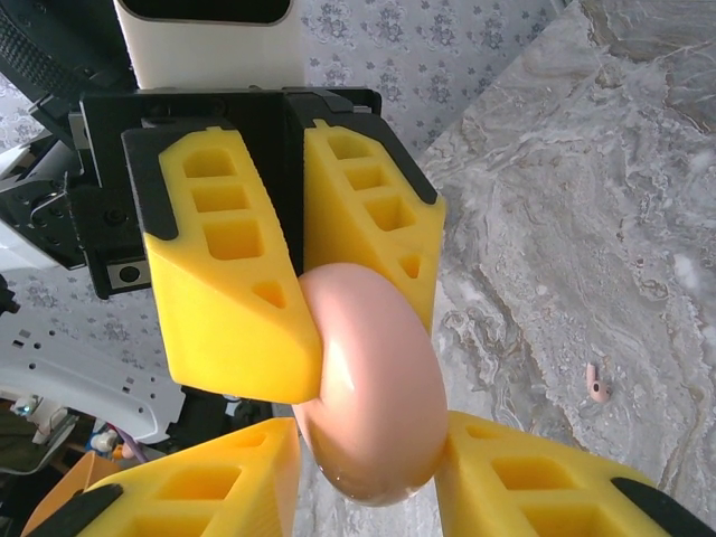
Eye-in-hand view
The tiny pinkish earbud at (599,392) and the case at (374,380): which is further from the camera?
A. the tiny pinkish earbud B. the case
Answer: A.
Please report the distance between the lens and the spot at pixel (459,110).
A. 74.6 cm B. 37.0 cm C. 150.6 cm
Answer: A.
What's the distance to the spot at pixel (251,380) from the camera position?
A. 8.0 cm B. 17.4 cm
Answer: A.
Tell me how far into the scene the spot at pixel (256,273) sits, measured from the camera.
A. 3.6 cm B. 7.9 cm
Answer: B.
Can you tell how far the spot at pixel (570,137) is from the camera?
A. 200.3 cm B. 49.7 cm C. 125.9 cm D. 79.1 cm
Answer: B.
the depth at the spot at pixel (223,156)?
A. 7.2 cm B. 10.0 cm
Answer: B.
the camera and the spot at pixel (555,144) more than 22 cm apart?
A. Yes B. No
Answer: A.
